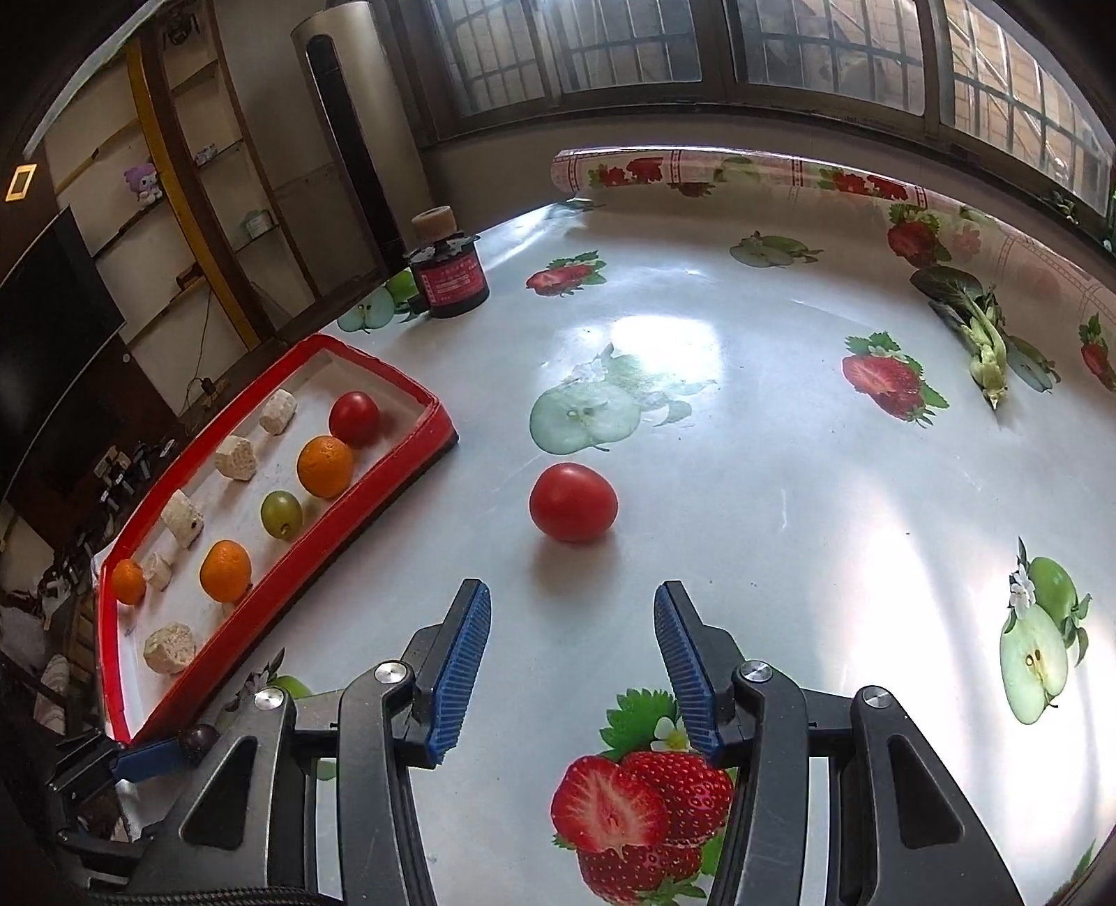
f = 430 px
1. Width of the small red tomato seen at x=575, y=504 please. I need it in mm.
34 mm
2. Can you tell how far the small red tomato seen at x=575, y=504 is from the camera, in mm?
163 mm
